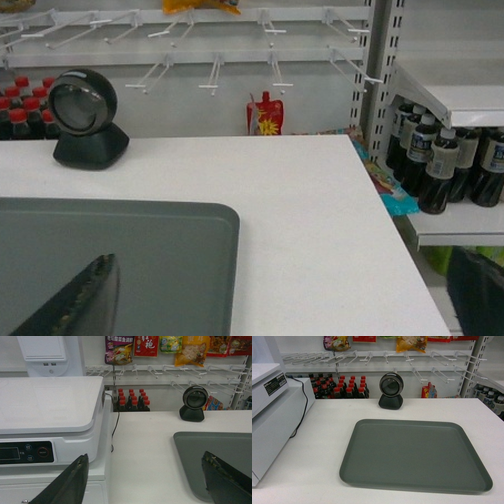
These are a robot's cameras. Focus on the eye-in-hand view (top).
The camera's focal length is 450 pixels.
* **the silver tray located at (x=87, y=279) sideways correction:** left: 1.5 inches
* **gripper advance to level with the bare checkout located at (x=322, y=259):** 11.4 inches
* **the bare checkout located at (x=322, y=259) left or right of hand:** right
